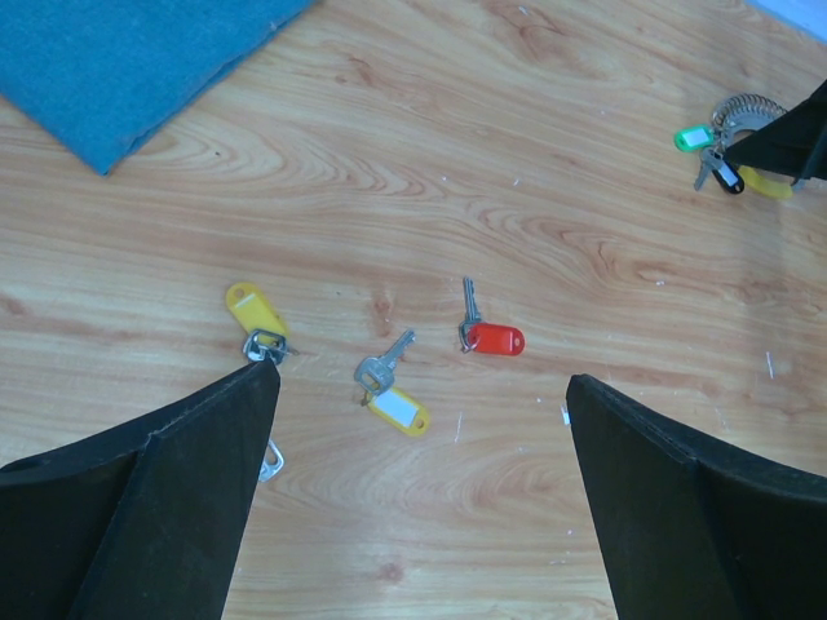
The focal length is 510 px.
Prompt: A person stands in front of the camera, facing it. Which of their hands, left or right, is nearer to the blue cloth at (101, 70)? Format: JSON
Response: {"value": "right"}

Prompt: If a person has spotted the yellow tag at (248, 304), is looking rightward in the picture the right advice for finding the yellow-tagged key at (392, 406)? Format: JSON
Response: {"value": "yes"}

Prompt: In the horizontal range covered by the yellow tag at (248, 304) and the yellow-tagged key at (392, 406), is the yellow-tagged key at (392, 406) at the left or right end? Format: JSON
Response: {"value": "right"}

